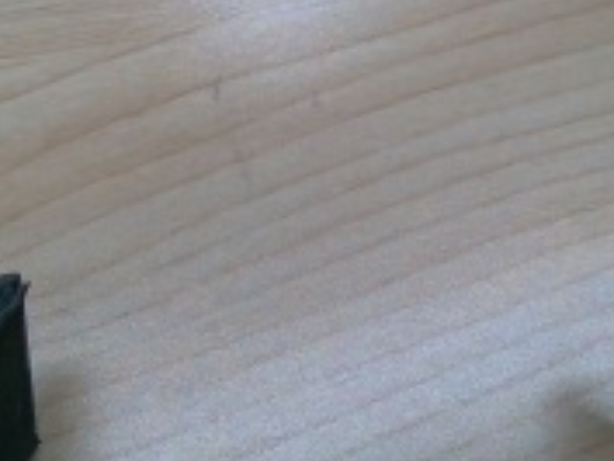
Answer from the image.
(1) What is the depth value of the spot at pixel (355, 32)?
Solution: Maybe 14.1 cm.
(2) What depth would a depth sensor at the camera report for the spot at pixel (261, 417)?
Solution: Approximately 10.3 cm.
(3) How far does the camera sit from the spot at pixel (213, 64)?
Solution: It's 13.6 cm away.
(4) distance camera the spot at pixel (539, 303)
Solution: The camera is 11.4 cm from the spot at pixel (539, 303).
